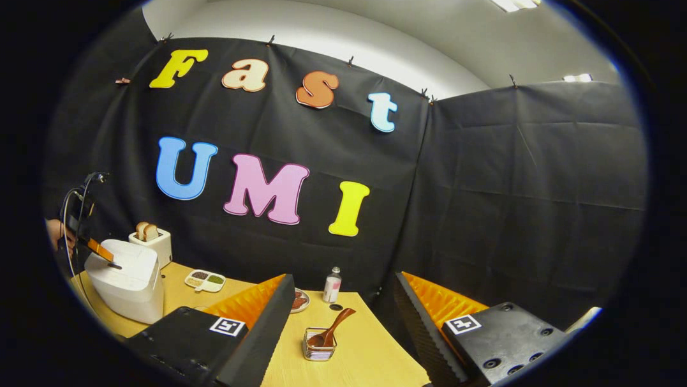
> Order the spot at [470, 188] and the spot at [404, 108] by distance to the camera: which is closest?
Looks like the spot at [470, 188].
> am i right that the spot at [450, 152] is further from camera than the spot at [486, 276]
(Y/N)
Y
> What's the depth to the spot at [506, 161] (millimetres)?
Maybe 816 millimetres.
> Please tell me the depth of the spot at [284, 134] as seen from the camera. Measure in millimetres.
I'd estimate 912 millimetres.
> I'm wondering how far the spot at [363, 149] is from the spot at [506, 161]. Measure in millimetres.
Roughly 806 millimetres.
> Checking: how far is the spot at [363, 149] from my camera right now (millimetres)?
The camera is 1103 millimetres from the spot at [363, 149].
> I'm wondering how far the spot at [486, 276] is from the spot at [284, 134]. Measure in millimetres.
About 1229 millimetres, straight-line.
